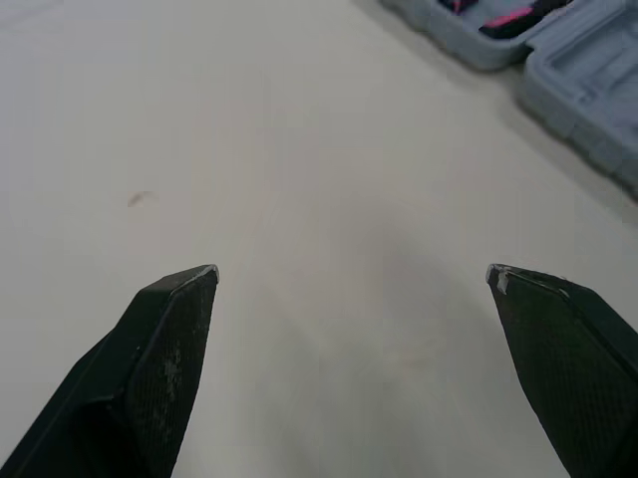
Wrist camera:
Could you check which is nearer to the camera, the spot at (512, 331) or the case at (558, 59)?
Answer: spot at (512, 331)
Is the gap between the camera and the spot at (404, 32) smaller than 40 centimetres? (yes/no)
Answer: Yes.
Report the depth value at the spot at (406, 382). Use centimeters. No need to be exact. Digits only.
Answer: 14
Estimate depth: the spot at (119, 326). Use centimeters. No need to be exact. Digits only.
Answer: 6
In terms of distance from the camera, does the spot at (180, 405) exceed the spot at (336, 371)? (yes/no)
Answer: No.
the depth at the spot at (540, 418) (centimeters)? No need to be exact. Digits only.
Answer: 8
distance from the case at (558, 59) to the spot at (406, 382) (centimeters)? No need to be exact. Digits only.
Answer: 18
